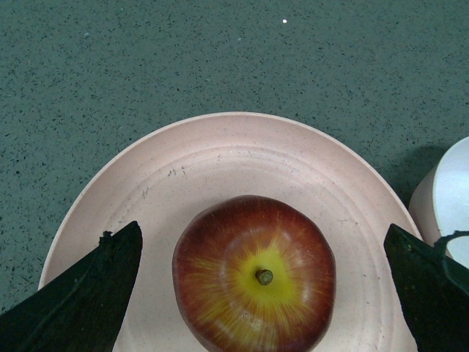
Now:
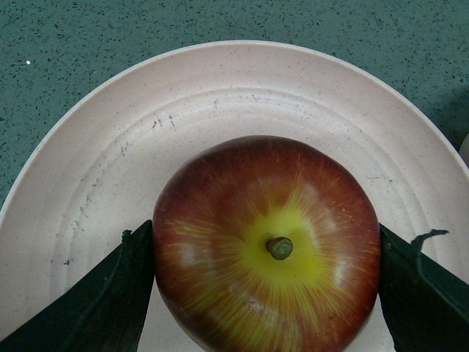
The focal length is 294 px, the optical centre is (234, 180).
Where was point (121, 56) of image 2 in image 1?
[142, 115]
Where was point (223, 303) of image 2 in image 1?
[228, 311]
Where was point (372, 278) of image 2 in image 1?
[327, 298]
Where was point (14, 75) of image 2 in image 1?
[55, 128]
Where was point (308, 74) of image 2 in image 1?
[292, 138]
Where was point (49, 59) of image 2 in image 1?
[84, 115]
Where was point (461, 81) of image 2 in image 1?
[413, 143]
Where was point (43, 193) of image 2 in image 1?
[82, 228]
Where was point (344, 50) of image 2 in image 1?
[322, 115]
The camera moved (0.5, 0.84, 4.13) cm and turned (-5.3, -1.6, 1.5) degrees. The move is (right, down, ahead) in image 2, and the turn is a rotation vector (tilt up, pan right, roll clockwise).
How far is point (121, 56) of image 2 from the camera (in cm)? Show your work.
In image 1: (142, 115)
Lens distortion: small
Without the rotation = (142, 115) rotated by (5.3, 1.6, -1.5) degrees = (147, 89)
Parallax in y = 89 - 56 = 33 px
Pixels from centre = 89 - 180 = -91 px
Depth = (focal length × move down - pixels from centre × move ahead) / parallax = (294 × 0.84 - (-91) × 4.13) / 33 = (246.96 - (-375.83)) / 33 = 622.79 / 33 = 18.9 cm
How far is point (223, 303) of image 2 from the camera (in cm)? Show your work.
In image 1: (228, 311)
Lens distortion: small
Without the rotation = (228, 311) rotated by (5.3, 1.6, -1.5) degrees = (239, 280)
Parallax in y = 280 - 303 = -23 px
Pixels from centre = 280 - 180 = 100 px
Depth = (focal length × move down - pixels from centre × move ahead) / parallax = (294 × 0.84 - 100 × 4.13) / (-23) = (246.96 - 413) / (-23) = -166.04 / (-23) = 7.2 cm
